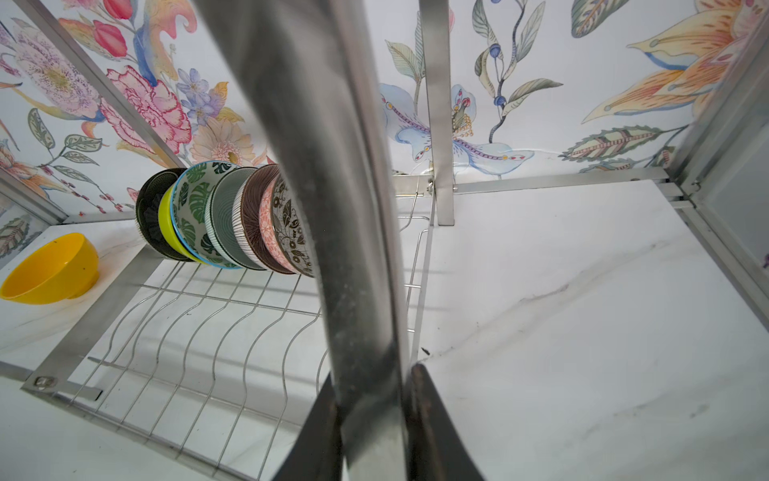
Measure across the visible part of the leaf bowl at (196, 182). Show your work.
True size ≈ 9.7 cm
Edges: (203, 162), (206, 263)
Size in pixels = √((206 − 203)² + (263 − 162)²) = 101 px
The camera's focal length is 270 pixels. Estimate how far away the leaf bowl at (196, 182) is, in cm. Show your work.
Distance from the camera = focal length × true size / size in pixels = 270 × 9.7 / 101 = 25.9 cm
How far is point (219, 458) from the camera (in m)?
0.24
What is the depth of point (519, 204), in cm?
34.1
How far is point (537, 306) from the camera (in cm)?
26.0
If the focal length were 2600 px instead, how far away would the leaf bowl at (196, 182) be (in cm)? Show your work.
Distance from the camera = focal length × true size / size in pixels = 2600 × 9.7 / 101 = 249.7 cm
